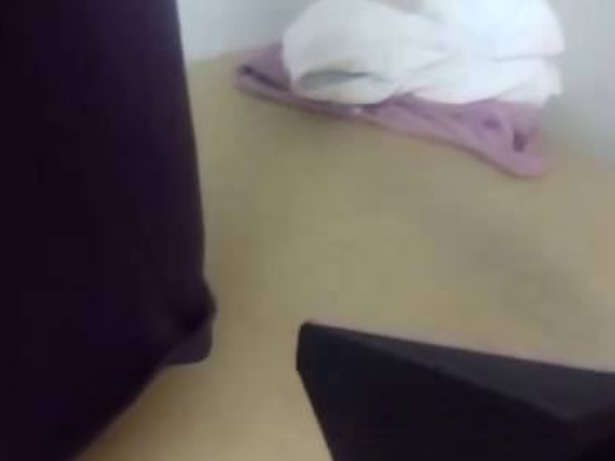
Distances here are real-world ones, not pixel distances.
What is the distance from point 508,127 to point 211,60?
0.34m

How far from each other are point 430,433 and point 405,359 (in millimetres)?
11

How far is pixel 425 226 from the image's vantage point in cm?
39.8

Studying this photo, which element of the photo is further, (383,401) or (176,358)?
(176,358)

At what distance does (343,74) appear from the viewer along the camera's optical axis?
1.656 feet

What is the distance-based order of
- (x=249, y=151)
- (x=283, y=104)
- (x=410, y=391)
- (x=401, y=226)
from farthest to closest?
(x=283, y=104), (x=249, y=151), (x=401, y=226), (x=410, y=391)

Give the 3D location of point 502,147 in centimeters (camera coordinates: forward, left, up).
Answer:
(47.8, -17.2, 6.6)

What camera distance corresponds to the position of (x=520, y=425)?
0.196ft

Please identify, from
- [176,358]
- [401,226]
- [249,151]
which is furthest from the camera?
[249,151]

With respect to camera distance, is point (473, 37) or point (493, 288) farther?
point (473, 37)

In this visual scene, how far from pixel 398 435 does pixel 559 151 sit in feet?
1.69

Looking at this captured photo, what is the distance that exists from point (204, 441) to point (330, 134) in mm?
322

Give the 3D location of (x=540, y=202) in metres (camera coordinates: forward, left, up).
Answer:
(0.444, -0.193, 0.019)

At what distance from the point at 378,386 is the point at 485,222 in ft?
1.13

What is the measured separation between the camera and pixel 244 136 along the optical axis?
18.88 inches

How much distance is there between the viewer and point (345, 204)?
16.11 inches

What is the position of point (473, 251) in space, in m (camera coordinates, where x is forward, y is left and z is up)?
(0.379, -0.113, -0.015)

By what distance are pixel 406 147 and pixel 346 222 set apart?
0.449 feet

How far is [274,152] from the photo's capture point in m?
0.46

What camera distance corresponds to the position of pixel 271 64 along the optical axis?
56.1 cm

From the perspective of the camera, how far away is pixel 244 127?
495 millimetres

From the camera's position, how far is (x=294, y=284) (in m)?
0.33

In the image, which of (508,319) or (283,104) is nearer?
(508,319)
